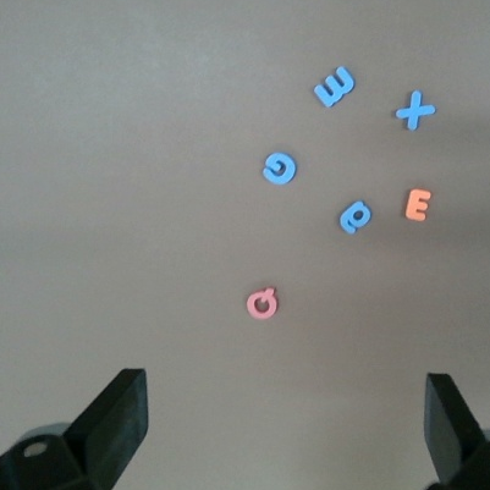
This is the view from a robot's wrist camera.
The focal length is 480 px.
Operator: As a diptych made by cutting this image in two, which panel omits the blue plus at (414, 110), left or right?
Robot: left
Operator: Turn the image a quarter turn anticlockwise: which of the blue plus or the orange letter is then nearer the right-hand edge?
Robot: the orange letter
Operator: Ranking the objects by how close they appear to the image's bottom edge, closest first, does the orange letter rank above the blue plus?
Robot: yes
